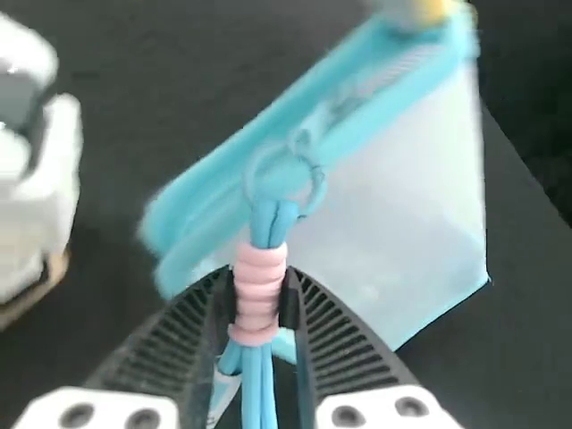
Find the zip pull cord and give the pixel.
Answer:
(257, 281)

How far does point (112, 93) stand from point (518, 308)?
14.79 inches

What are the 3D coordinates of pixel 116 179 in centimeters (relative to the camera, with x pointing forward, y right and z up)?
(27.8, -11.2, 2.0)

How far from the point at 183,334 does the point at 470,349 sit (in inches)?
11.28

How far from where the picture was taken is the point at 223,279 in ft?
0.396

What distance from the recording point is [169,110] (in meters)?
0.316

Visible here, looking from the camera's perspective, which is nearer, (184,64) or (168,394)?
(168,394)

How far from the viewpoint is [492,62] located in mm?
710

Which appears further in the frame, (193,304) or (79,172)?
(79,172)

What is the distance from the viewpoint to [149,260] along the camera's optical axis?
26.0 centimetres

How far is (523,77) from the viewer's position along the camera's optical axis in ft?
2.308

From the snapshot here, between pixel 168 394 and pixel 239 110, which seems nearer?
pixel 168 394

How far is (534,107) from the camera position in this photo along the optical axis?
736 millimetres

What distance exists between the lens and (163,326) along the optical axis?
0.098m

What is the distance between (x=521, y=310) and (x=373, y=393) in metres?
0.335

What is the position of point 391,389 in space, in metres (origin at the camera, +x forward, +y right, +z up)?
(0.079, 0.022, -0.035)

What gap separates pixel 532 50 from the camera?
0.664m

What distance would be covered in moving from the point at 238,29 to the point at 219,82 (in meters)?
0.077
